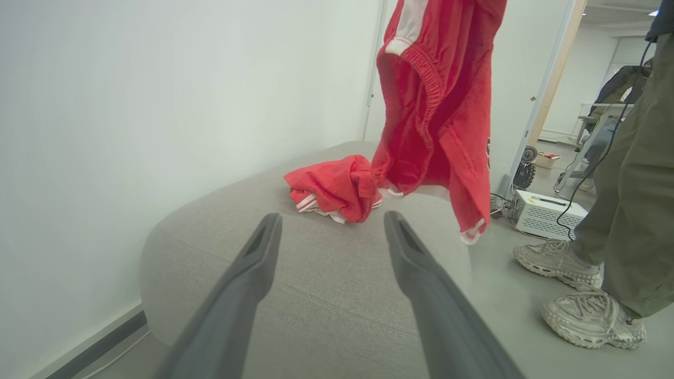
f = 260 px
<question>How far back from the surface at column 294, row 196 is the surface at column 612, row 189 along the optical axis, in cm?</question>
<answer>23.8cm.</answer>
<question>How far back from the surface at column 293, row 196 is the surface at column 364, row 85 along the optical axis, in cm?</question>
<answer>108.6cm.</answer>
<question>How far back from the surface at column 352, row 311 is the surface at column 167, row 321 along the optical axis, in cm?</question>
<answer>11.3cm.</answer>
<question>In this image, is the surface at column 135, row 267 over 80cm away from the camera? True or false?</question>
<answer>False.</answer>
<question>need distance the surface at column 612, row 189 to the surface at column 352, row 311
[cm]</question>
<answer>86.5cm.</answer>
